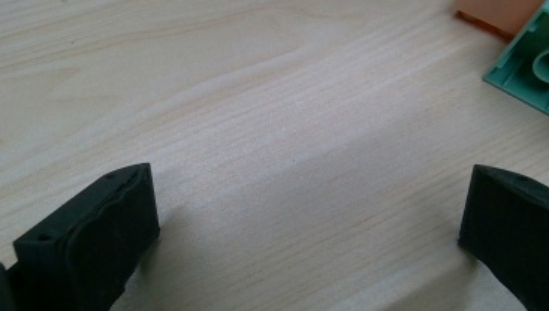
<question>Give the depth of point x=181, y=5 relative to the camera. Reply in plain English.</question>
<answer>It's roughly 14.5 centimetres from the lens.</answer>
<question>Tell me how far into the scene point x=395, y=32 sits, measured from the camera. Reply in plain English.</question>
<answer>It's roughly 13.5 centimetres from the lens.</answer>
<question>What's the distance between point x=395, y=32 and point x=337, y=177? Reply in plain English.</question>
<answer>approx 7.2 centimetres</answer>
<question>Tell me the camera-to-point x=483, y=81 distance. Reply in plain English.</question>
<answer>Around 12.2 centimetres.</answer>
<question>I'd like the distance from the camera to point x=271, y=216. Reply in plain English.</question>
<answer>That's 10.1 centimetres.</answer>
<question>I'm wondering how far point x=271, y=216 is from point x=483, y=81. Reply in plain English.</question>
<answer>Roughly 9.6 centimetres.</answer>
